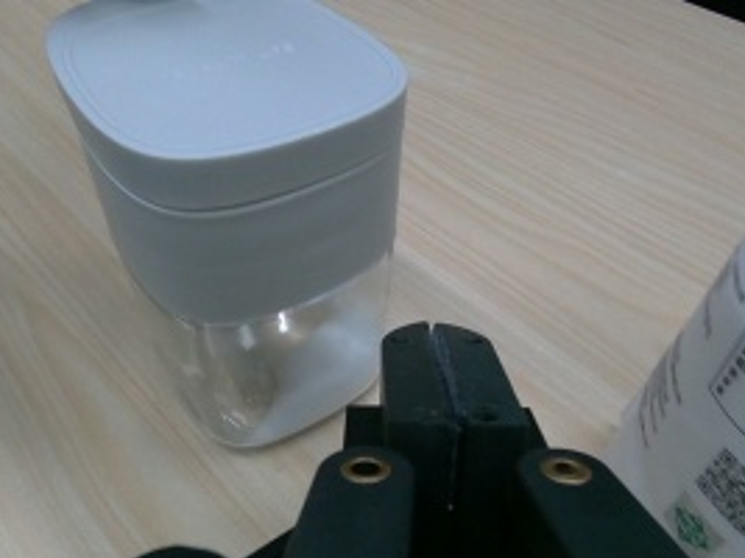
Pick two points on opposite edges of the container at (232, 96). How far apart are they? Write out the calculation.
Physical size ≈ 7.2 cm
Edge pixels: (115, 245), (399, 145)
Size in the image = √((399 - 115)² + (245 - 145)²) = 301 px
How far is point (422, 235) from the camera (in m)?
0.280
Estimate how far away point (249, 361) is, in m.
0.165
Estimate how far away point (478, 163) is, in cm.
32.0
